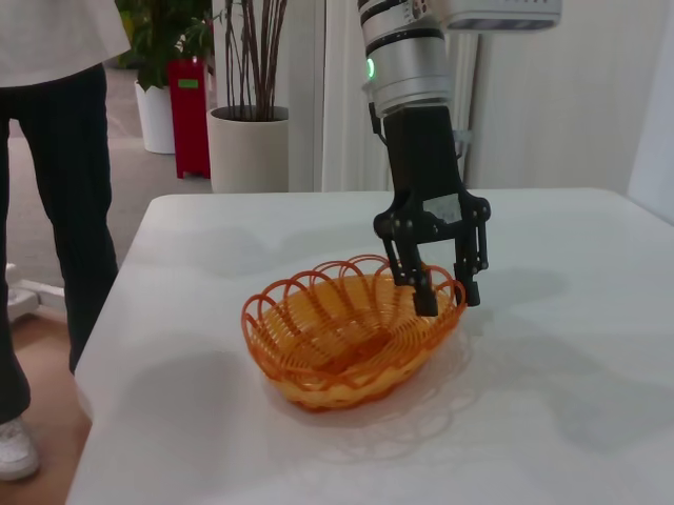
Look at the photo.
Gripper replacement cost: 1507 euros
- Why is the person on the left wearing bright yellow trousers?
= The trousers are actually dark, not bright yellow.
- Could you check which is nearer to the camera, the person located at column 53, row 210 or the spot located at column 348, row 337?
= spot located at column 348, row 337
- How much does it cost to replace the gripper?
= 1507 euros
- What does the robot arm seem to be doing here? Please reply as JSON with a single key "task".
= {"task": "gripping the rim of a woven basket on a table"}
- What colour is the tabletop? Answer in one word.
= White
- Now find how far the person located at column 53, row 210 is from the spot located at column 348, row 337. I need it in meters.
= 1.01
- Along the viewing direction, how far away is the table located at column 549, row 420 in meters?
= 0.40
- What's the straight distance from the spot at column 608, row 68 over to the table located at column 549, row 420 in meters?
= 0.93
